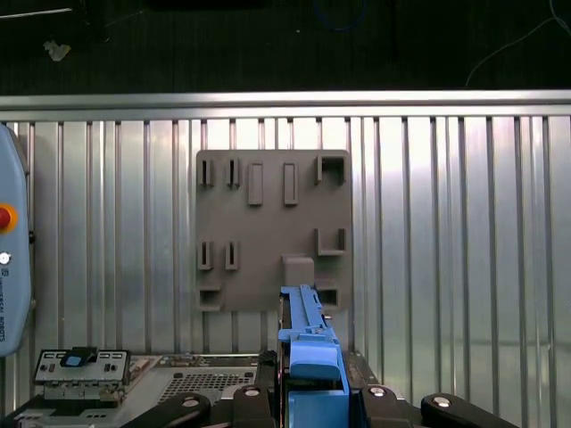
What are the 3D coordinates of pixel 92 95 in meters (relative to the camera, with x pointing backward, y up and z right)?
(-0.484, 0.170, -0.268)

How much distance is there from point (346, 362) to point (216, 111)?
0.422 m

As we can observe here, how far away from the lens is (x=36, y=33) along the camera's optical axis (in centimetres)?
130.5

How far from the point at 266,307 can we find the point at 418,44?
1275mm

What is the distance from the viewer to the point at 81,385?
13.91 inches

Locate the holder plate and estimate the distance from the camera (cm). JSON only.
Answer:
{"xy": [272, 227], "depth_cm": 47.2}

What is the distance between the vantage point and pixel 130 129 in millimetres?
485

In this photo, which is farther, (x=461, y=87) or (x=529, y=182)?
(x=461, y=87)

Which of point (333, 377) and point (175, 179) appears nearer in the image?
point (333, 377)

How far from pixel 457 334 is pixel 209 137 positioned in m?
0.438

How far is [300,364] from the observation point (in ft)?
0.383

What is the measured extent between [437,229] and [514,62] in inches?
48.89

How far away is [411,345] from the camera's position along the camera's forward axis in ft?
1.588

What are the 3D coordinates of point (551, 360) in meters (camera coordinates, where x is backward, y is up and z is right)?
(-0.487, -0.199, 0.371)

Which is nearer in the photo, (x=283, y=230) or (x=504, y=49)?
(x=283, y=230)

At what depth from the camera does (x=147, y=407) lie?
0.337 metres

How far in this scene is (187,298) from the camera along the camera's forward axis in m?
0.481

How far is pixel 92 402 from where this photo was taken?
0.345 metres

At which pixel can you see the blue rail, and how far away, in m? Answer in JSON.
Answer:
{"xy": [308, 342], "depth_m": 0.130}
